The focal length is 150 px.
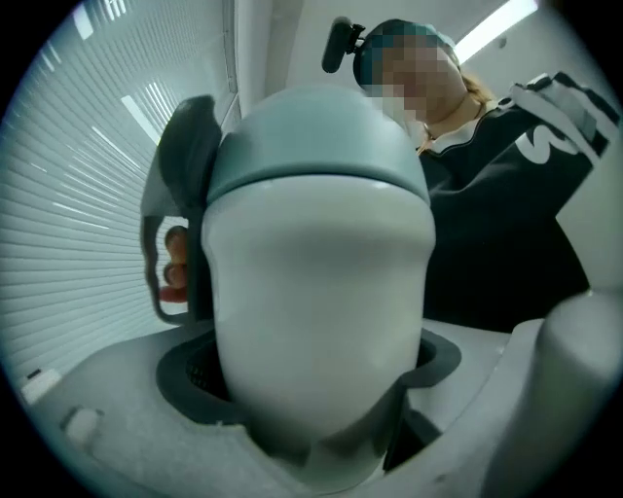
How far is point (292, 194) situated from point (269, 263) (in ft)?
0.08

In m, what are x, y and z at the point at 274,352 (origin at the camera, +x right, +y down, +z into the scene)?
(-0.016, 0.043, 0.052)

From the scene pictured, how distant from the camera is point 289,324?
0.165 ft

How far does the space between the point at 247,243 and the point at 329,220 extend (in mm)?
31

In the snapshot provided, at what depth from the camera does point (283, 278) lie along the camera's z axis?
0.05 m

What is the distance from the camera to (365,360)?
5.1 cm

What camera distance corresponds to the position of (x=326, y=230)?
49 millimetres

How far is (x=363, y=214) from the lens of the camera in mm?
48

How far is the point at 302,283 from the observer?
4.9cm

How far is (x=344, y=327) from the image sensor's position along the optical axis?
0.05 metres

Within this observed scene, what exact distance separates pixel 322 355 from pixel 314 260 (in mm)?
38

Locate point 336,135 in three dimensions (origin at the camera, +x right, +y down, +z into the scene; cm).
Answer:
(0.9, -4.4, 5.0)

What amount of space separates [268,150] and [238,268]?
0.162ft

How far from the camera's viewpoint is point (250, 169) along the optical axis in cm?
5.3
